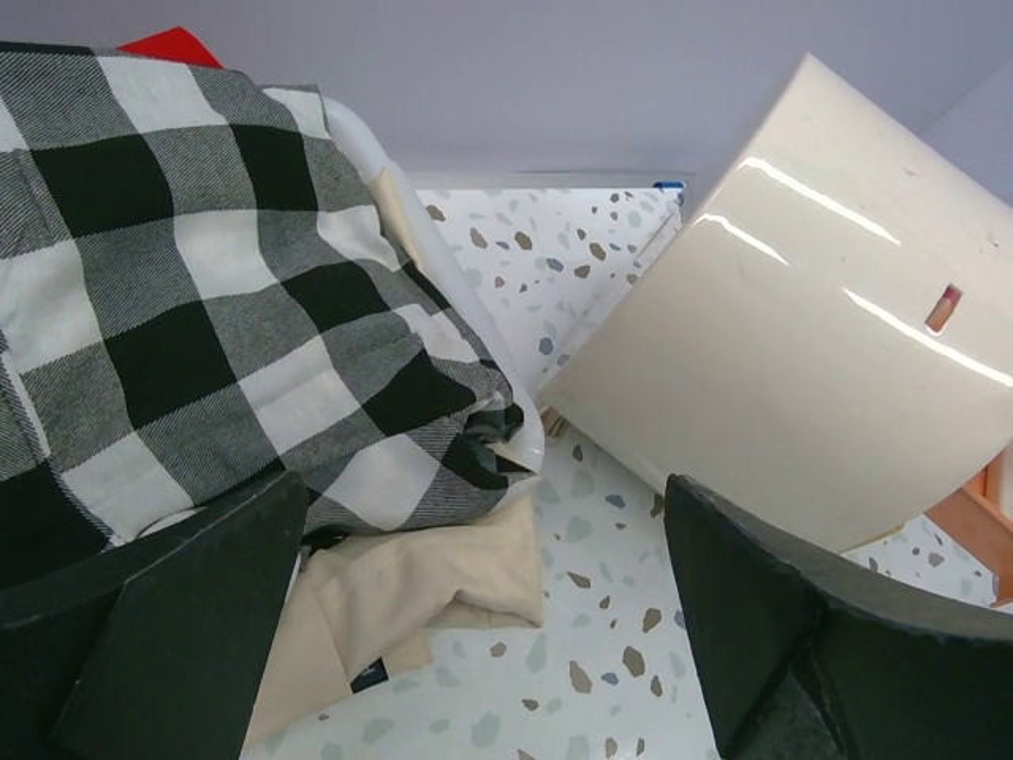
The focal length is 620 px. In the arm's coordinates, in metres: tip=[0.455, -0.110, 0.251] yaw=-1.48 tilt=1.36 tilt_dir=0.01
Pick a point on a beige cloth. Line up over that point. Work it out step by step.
Beige cloth: at (364, 600)
Spot straight below the gripper: (400, 571)
Offset right in the image ≈ -0.011 m
Offset up in the image ≈ -0.010 m
Image right, in the arm's axes = (cos(yaw), sin(yaw)) = (cos(-1.48), sin(-1.48)) = (0.091, -0.996)
Image up, in the arm's axes = (-sin(yaw), cos(yaw)) = (0.996, 0.091)
Move = offset right × image right + offset up × image up = -0.011 × (0.091, -0.996) + (-0.010) × (0.996, 0.091) = (-0.011, 0.010) m
Target = tip + move = (0.455, -0.110) + (-0.011, 0.010) = (0.444, -0.100) m
Distance to move = √((-0.011)² + 0.010²) = 0.015 m
Lined up to begin with (within 0.02 m)? 0.015 < 0.02, so yes
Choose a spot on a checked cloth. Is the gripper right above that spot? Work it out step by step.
Checked cloth: at (216, 323)
Spot straight below the gripper: (400, 571)
Offset right in the image ≈ -0.085 m
Offset up in the image ≈ 0.096 m
Image right, in the arm's axes = (cos(yaw), sin(yaw)) = (cos(-1.48), sin(-1.48)) = (0.091, -0.996)
Image up, in the arm's axes = (-sin(yaw), cos(yaw)) = (0.996, 0.091)
Move = offset right × image right + offset up × image up = -0.085 × (0.091, -0.996) + 0.096 × (0.996, 0.091) = (0.088, 0.093) m
Target = tip + move = (0.455, -0.110) + (0.088, 0.093) = (0.543, -0.017) m
Distance to move = √(0.088² + 0.093²) = 0.128 m
Lined up (within 0.02 m)? 0.128 ≥ 0.02, so no
